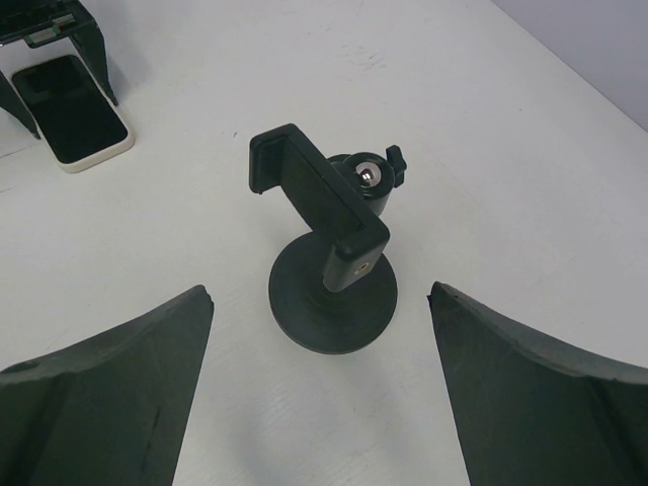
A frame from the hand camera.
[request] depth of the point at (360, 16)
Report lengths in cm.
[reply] 52.3 cm
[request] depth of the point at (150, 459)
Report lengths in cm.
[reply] 9.8 cm
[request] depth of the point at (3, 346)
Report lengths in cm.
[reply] 30.7 cm
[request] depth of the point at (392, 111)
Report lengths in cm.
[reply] 45.1 cm
